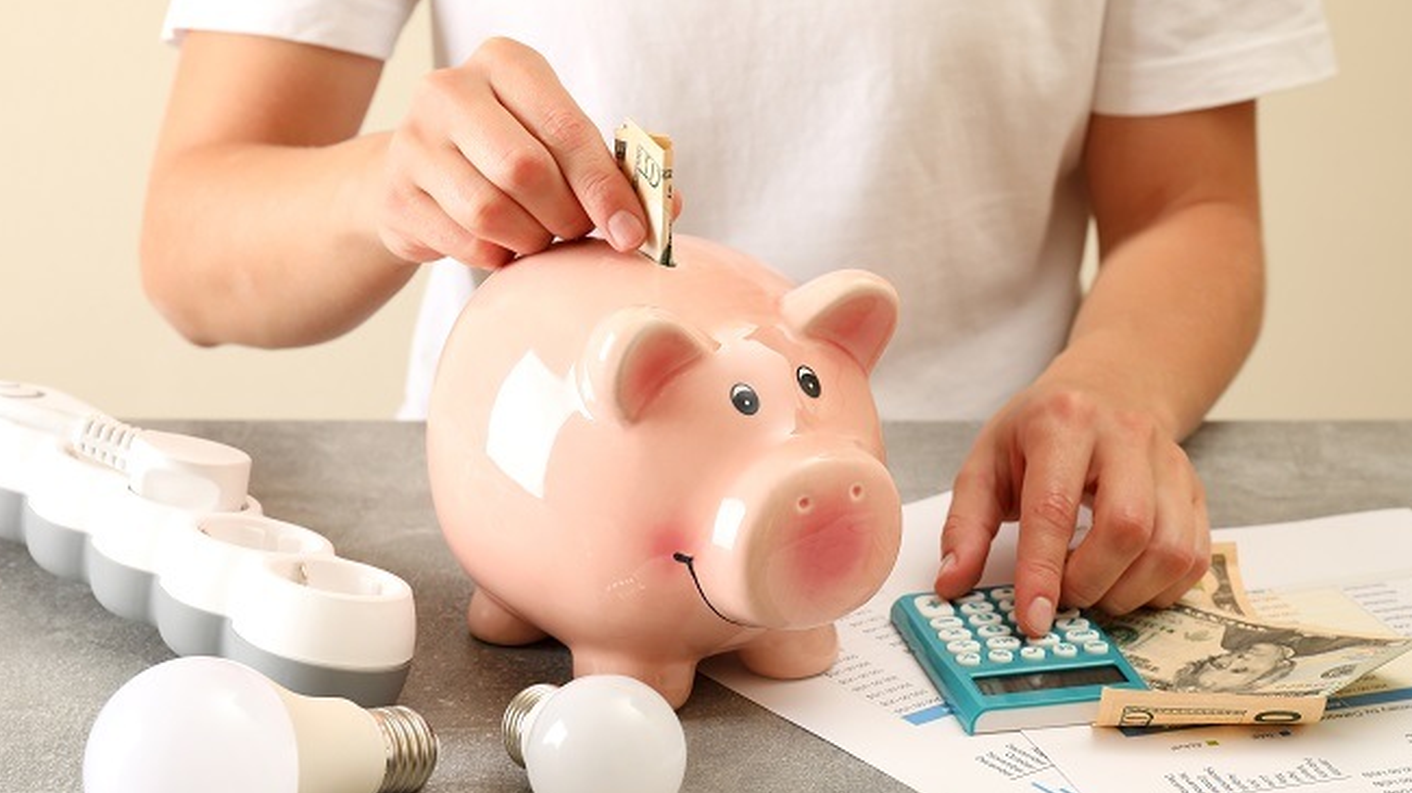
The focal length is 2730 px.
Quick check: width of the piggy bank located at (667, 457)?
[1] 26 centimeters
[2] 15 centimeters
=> 2
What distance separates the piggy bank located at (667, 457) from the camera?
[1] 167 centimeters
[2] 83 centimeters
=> 2
